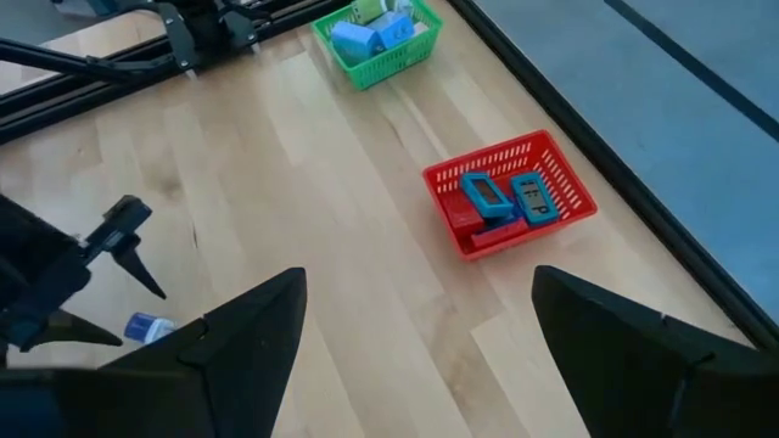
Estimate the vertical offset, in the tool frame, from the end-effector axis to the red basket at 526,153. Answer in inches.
1.5 inches down
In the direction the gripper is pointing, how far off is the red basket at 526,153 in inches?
14.5 inches
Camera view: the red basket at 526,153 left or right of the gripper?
right
